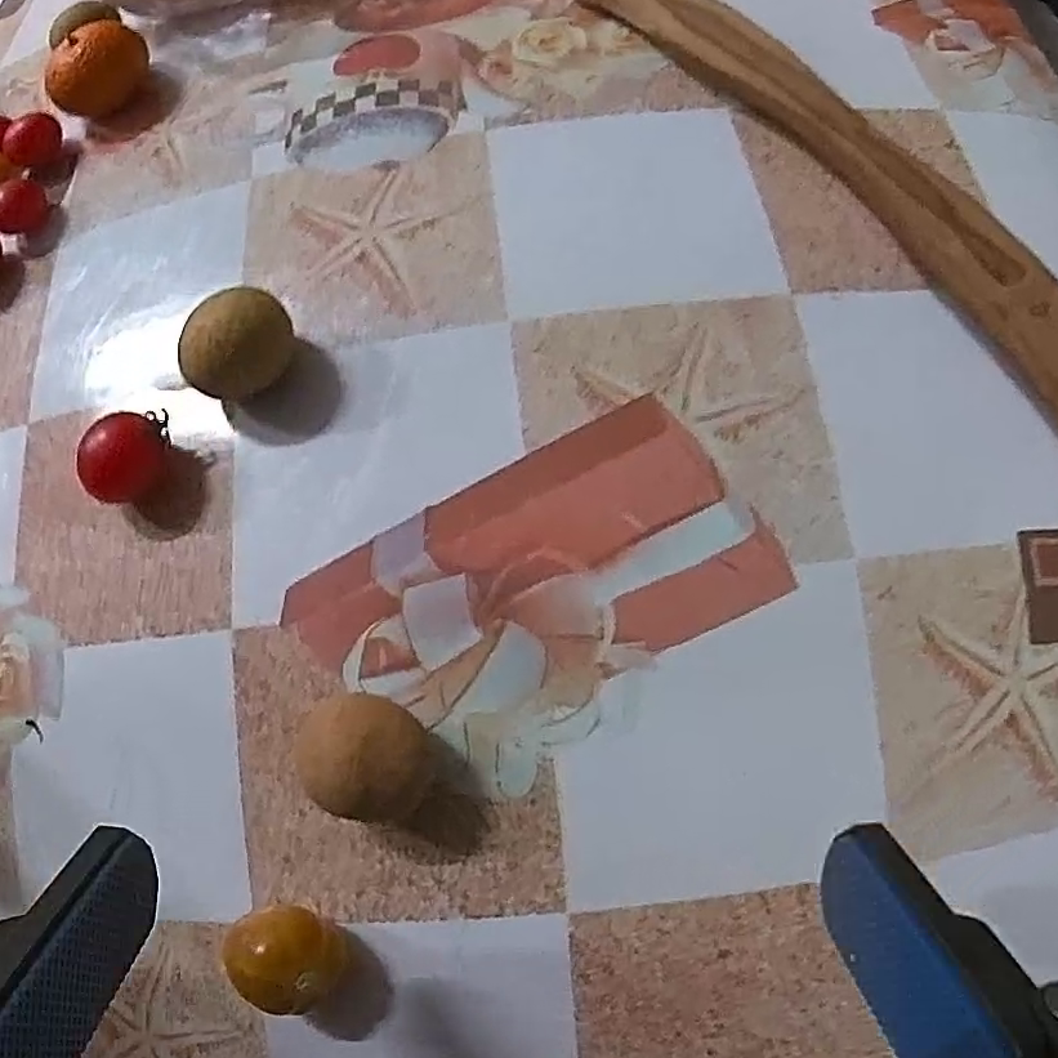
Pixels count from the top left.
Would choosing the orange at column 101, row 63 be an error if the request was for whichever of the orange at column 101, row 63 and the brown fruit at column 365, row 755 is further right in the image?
Yes
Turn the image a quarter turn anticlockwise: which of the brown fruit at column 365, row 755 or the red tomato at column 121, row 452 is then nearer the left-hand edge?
The red tomato
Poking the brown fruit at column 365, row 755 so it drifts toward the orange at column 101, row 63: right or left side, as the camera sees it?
Right
